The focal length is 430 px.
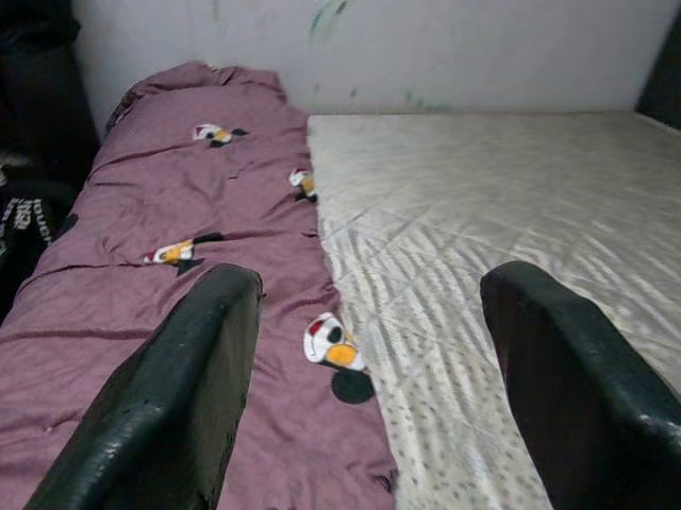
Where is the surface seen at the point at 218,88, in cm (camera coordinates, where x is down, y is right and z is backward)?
(-43.4, -33.1, -116.1)

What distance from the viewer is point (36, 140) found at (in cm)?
96.1

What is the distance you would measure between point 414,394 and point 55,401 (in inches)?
15.58

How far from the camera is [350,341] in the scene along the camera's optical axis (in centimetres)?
55.4

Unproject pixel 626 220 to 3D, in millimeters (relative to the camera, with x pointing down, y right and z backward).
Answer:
(-60, 582, -888)

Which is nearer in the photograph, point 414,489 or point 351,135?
point 414,489

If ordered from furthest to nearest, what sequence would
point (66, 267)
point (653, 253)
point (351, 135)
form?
1. point (351, 135)
2. point (653, 253)
3. point (66, 267)

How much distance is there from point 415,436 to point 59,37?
1036mm

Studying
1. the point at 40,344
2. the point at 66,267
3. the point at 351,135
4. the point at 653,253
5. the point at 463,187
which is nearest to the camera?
the point at 40,344

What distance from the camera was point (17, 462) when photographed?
40.9 centimetres

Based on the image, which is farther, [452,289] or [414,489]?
[452,289]

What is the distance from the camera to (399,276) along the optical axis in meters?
0.70

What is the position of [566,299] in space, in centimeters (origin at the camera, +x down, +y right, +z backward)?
(0.9, 4.0, -7.7)

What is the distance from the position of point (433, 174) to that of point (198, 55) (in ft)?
2.42

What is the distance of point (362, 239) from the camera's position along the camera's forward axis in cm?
78.2

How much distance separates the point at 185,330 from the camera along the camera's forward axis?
6.8 centimetres

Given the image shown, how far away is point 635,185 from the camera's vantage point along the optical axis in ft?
3.37

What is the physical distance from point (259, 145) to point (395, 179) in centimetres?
33.0

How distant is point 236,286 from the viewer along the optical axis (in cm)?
8.5

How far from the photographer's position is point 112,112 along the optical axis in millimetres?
1242

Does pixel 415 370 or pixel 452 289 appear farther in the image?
pixel 452 289

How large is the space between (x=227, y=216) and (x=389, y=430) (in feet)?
1.56

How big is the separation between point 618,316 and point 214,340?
2.389 ft
